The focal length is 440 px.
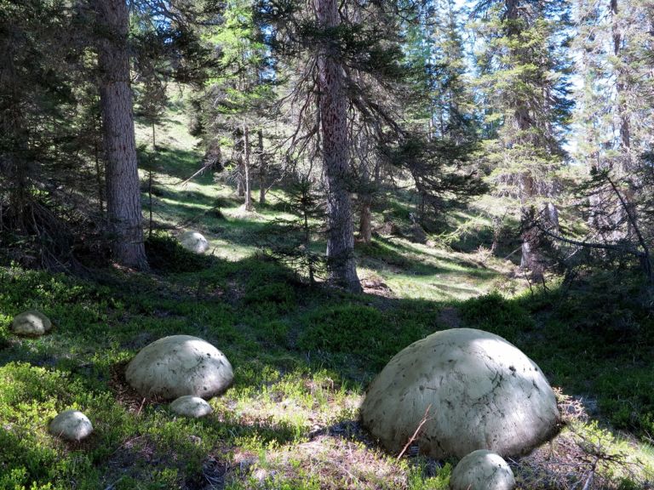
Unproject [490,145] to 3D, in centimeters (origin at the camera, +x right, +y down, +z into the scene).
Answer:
(661, -406, 1766)

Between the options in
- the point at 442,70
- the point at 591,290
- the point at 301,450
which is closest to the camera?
the point at 301,450

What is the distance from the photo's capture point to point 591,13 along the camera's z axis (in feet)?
67.9

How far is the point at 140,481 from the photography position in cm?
378

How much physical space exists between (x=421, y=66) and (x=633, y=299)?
715 centimetres

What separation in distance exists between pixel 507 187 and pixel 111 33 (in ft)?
46.5

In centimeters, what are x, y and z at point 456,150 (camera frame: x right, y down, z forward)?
(321, -232, 1076)

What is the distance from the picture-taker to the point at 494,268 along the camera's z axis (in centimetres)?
2475

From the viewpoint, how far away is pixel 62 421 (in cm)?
421

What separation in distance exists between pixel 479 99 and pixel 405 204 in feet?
46.9

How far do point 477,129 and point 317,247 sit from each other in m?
23.6

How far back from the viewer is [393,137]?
11.9 m

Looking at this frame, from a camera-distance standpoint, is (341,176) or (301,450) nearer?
(301,450)

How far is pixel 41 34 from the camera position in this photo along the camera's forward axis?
823cm

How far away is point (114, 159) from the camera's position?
1087 centimetres

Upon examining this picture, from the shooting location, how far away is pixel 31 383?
4871mm

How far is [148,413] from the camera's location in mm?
5031

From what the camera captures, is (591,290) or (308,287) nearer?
(591,290)

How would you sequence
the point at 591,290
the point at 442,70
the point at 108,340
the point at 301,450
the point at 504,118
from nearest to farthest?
the point at 301,450
the point at 108,340
the point at 591,290
the point at 442,70
the point at 504,118

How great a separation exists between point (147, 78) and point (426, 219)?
7.97 metres

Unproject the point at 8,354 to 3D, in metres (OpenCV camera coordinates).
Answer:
(-4.19, 1.44, 5.72)

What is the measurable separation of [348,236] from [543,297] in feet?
16.5

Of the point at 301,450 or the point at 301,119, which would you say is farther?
the point at 301,119
